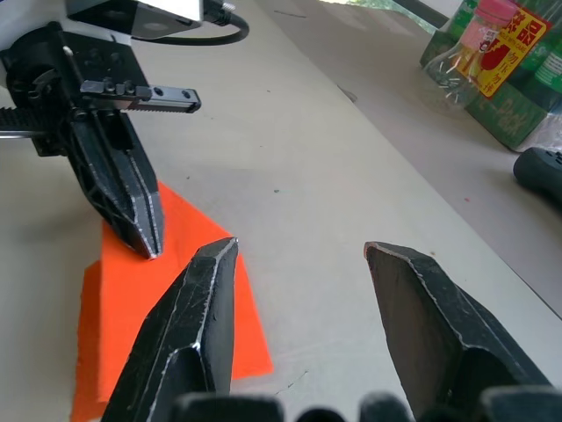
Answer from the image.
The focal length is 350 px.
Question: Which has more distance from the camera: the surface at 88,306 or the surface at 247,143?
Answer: the surface at 247,143

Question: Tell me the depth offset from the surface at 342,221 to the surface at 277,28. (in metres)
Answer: 0.226 metres

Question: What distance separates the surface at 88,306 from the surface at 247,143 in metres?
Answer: 0.169 metres

